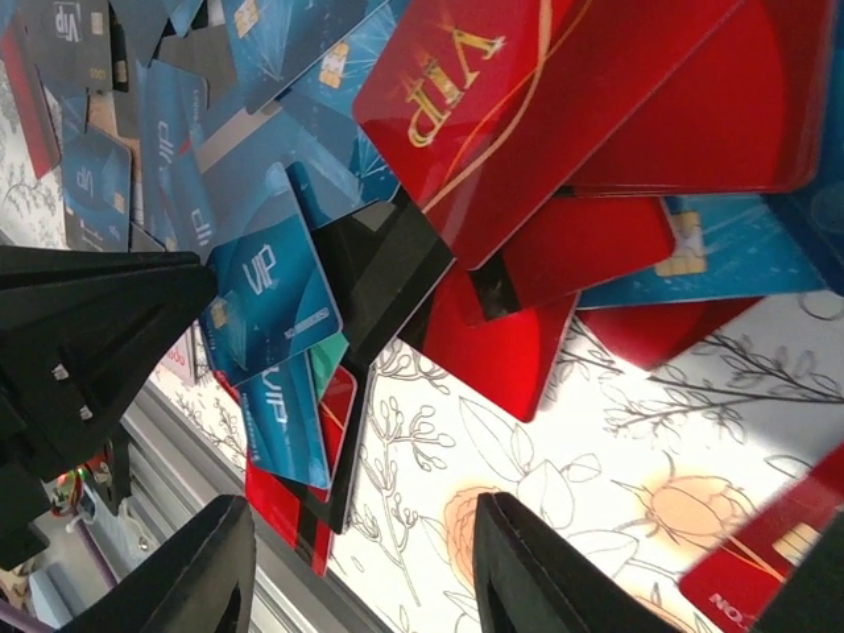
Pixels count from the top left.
(1) A tight bounding box around the red card at x=503, y=89 must grow to also include the blue VIP card at x=740, y=257. Which side edge has to be pushed outward, the right or left one?
Solution: Right.
(2) After a 180-degree roll of the camera about its lens axis, is the red card at x=503, y=89 pictured to the right or left of the blue VIP card at x=740, y=257?
Solution: Right.
(3) Which has less clearance from the photo's bottom edge, the red card at x=503, y=89 or the blue VIP card at x=740, y=257?
Solution: The blue VIP card.
